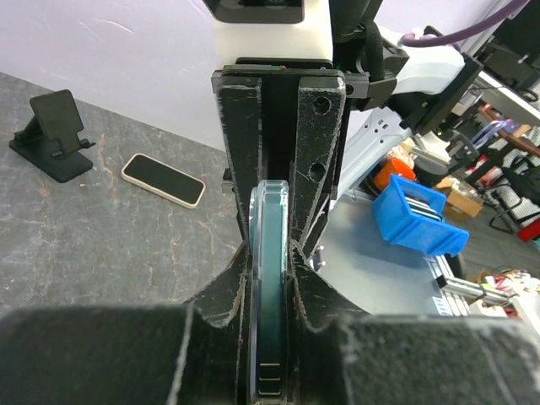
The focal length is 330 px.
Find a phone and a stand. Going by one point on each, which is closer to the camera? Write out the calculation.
Phone: pixel (143, 170), depth: about 63.5 cm
Stand: pixel (56, 131), depth: about 50.8 cm
Comparison: 50.8 < 63.5
Closer: stand
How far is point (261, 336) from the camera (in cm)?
9.8
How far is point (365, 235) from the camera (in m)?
0.839
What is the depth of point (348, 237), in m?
0.800
